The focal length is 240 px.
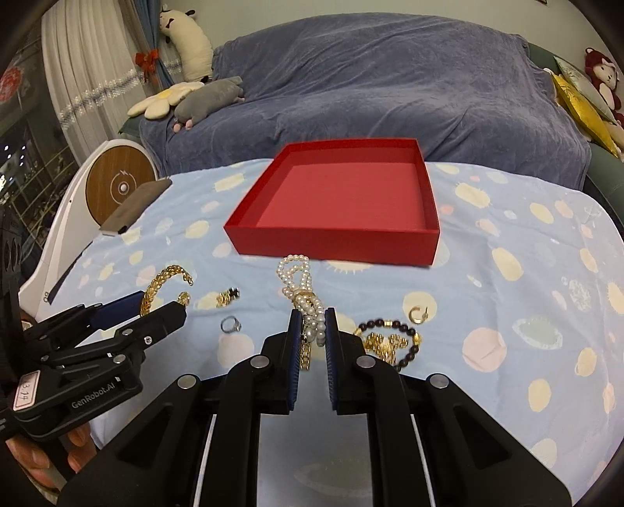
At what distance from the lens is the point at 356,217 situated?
31.6 cm

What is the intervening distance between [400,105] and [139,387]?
0.939m

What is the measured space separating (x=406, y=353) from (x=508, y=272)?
0.157 meters

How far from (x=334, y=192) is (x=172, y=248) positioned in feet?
0.905

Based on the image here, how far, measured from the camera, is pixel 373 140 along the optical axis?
37.5 cm

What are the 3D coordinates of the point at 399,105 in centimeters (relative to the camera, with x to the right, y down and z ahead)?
(30.7, -52.2, 69.5)

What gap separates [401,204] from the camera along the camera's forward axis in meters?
0.316

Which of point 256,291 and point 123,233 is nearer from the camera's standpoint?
point 256,291

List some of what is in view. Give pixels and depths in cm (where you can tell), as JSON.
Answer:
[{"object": "red box", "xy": [335, 243], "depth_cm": 24.6}, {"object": "gold hoop earring", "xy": [417, 314]}, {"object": "dark bead bracelet", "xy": [394, 339]}, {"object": "spotted blue cloth", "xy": [526, 241]}, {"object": "pearl bracelet", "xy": [302, 290]}]

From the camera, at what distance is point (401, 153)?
37.7 cm

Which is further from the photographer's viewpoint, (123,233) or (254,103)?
(254,103)

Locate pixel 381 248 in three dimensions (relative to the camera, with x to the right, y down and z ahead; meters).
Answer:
(0.070, -0.005, 0.237)

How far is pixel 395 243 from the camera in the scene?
0.227 m

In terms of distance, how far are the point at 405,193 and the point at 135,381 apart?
365mm

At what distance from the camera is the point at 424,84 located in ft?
2.664

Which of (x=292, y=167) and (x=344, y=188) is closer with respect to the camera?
(x=344, y=188)

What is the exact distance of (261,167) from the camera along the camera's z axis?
0.473 m

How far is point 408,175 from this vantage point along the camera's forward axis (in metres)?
0.360
